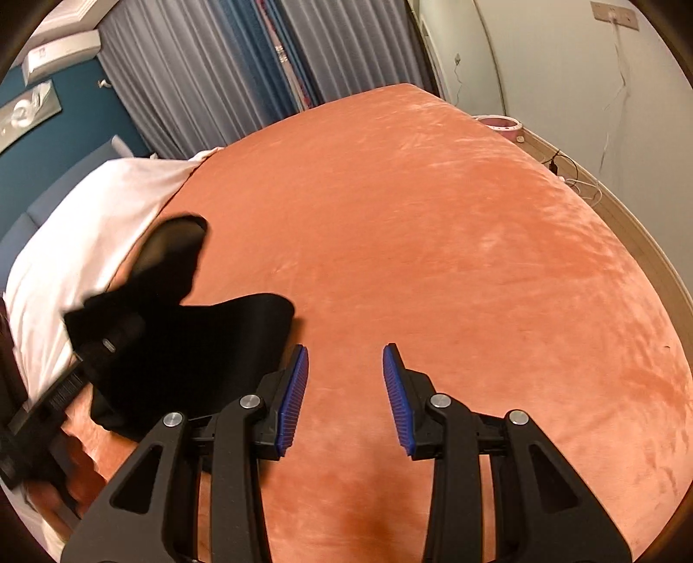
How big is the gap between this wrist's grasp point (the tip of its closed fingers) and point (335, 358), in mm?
101

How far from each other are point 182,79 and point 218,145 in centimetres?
72.8

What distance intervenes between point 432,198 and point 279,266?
0.224 meters

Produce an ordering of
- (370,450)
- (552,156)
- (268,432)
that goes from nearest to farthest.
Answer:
1. (268,432)
2. (370,450)
3. (552,156)

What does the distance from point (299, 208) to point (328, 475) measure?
0.395 metres

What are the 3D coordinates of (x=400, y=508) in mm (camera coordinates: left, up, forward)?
(-37, -149, 125)

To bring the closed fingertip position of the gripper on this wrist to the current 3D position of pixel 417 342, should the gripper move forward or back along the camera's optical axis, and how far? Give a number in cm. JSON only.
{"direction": "forward", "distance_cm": 8.0}

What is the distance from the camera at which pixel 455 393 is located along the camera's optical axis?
0.553ft

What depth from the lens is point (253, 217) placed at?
487 mm

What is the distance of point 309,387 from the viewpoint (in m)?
0.213

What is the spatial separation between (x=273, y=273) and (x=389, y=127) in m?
0.504

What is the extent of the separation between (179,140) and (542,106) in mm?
2753

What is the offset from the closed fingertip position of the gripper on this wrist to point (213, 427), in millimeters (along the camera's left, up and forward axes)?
(43, -10, -61)

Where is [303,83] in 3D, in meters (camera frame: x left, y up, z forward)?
(0.288, 1.409, 1.515)

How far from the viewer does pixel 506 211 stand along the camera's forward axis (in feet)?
0.889

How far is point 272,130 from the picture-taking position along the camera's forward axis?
1164 mm

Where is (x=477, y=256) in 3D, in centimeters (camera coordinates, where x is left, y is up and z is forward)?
(-13.4, 2.5, 24.6)

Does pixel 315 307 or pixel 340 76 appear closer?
pixel 315 307

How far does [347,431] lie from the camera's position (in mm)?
177

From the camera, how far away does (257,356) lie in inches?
8.67

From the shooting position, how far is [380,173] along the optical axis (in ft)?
1.406

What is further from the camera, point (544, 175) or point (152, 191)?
point (152, 191)

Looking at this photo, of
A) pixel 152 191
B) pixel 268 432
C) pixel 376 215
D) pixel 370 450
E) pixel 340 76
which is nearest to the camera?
pixel 268 432

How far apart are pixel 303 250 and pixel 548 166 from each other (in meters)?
1.458

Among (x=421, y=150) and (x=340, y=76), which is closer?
(x=421, y=150)

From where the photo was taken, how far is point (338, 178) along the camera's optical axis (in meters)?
0.468

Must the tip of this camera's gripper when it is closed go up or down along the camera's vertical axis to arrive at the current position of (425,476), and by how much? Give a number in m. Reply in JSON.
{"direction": "down", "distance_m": 0.093}
